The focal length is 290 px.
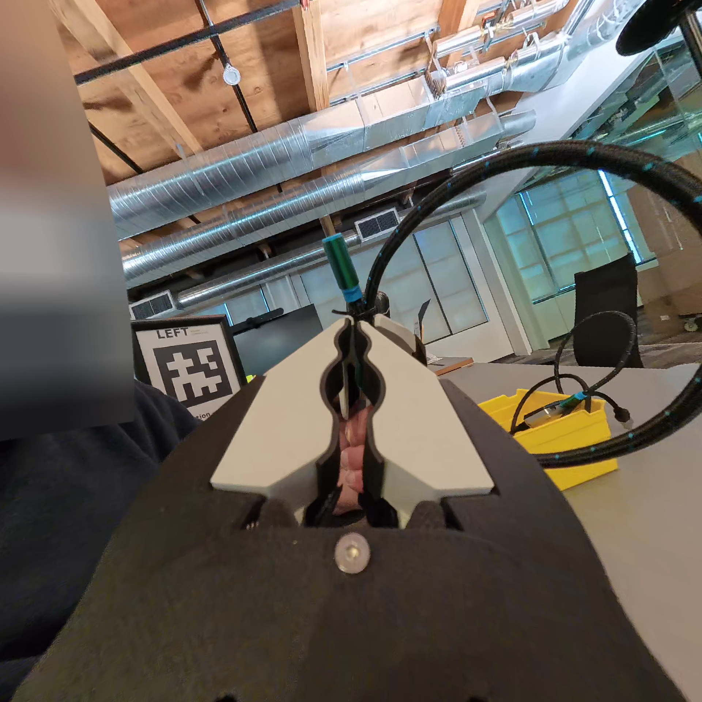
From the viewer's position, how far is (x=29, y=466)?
20.4 centimetres

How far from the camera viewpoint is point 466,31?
7.690 feet

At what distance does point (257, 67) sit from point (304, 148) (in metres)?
0.665

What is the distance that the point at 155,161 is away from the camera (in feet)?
9.538

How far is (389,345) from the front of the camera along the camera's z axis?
0.112m

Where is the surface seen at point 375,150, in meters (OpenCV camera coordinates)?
(0.298, -2.456, 3.607)

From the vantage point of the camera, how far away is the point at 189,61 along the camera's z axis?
2184 millimetres

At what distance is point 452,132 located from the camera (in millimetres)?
3312

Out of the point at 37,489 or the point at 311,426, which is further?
the point at 37,489

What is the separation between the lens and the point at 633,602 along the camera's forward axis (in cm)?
25.7

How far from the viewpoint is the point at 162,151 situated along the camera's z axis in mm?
2812

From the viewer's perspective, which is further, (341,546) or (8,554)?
(8,554)

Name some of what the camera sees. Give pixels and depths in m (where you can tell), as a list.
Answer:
- framed marker sign (190, 365): 0.714 m
- cable (474, 167)
- small grey box (547, 414): 0.431 m
- bin (570, 444)
- green plug (339, 265): 0.141 m

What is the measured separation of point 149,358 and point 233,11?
2.688 m

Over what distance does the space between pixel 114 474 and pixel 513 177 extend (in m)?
5.151

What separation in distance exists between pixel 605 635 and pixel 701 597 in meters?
0.356

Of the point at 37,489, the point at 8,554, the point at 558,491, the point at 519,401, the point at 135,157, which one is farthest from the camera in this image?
the point at 135,157

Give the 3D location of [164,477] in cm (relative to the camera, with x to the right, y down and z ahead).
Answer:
(-4.1, 2.8, 6.5)
